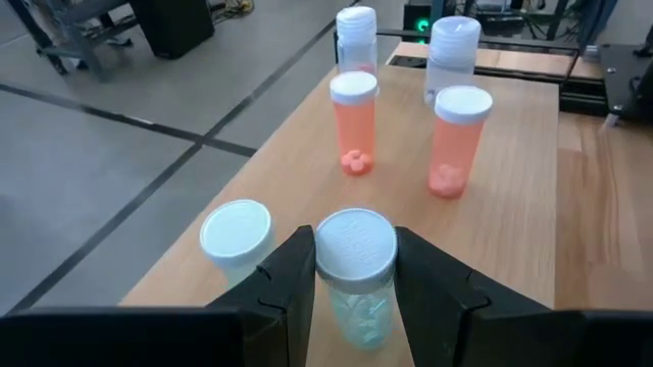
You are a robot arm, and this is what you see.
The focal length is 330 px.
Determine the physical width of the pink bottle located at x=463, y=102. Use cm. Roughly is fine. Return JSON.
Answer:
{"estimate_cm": 2}
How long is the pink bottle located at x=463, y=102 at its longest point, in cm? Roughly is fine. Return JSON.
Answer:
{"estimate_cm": 6}
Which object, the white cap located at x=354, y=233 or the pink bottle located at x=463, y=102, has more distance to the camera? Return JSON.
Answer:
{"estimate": "pink bottle"}
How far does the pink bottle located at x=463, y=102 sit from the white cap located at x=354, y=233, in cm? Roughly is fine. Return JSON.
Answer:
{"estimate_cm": 10}
